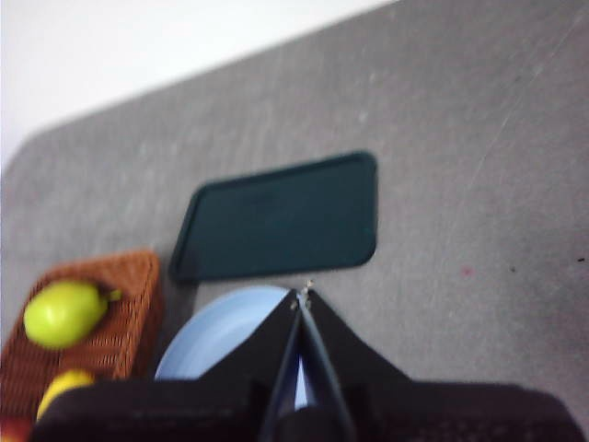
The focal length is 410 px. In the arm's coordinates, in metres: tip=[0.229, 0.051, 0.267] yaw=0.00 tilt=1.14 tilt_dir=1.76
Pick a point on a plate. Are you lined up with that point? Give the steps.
Plate: pixel (221, 335)
Spot straight below the gripper: below the image
Error right in the image ≈ -0.190 m
Error up in the image ≈ 0.143 m
Image right, in the arm's axes = (cos(yaw), sin(yaw)) = (cos(0.00), sin(0.00)) = (1.000, 0.000)
Image up, in the arm's axes = (-sin(yaw), cos(yaw)) = (0.000, 1.000)
Move = error right × image right + error up × image up = -0.190 × (1.000, 0.000) + 0.143 × (0.000, 1.000) = (-0.190, 0.143) m
Goal = tip + move = (0.229, 0.051) + (-0.190, 0.143) = (0.039, 0.194) m
Length of the move = √((-0.190)² + 0.143²) = 0.238 m
Lined up (within 0.02 m)? 0.238 ≥ 0.02, so no
